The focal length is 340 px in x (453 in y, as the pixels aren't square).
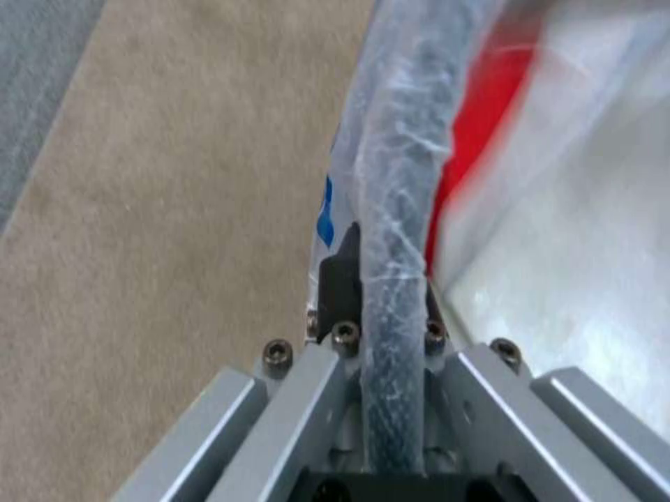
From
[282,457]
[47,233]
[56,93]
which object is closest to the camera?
[282,457]

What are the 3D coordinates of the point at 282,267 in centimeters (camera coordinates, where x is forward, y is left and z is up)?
(49.2, 7.6, -1.5)

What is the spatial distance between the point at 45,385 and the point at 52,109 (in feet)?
1.09

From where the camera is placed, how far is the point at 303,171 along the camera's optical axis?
533mm

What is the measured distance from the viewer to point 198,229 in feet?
1.64

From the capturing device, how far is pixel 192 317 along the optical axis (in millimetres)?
467

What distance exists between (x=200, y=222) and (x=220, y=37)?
26.1 cm

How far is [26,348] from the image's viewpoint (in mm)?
444

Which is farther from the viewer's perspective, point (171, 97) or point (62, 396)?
point (171, 97)

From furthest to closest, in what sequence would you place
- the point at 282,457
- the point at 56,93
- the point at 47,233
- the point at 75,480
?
1. the point at 56,93
2. the point at 47,233
3. the point at 75,480
4. the point at 282,457

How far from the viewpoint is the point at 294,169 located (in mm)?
534

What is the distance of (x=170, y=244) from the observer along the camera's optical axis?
0.49 m

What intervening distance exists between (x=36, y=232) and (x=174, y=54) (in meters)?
0.29

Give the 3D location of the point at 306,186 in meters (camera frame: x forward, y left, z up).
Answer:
(0.528, 0.045, 0.078)

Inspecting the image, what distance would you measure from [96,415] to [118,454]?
48 millimetres

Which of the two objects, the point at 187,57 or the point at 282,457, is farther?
the point at 187,57

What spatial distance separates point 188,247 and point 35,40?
41.4 cm

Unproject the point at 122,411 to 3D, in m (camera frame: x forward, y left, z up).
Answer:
(0.432, 0.273, -0.152)

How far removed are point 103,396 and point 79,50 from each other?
1.460 feet

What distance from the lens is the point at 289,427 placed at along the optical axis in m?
0.07

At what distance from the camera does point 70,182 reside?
1.666 ft

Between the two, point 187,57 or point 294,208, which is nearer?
point 294,208

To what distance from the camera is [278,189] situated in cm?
52.4
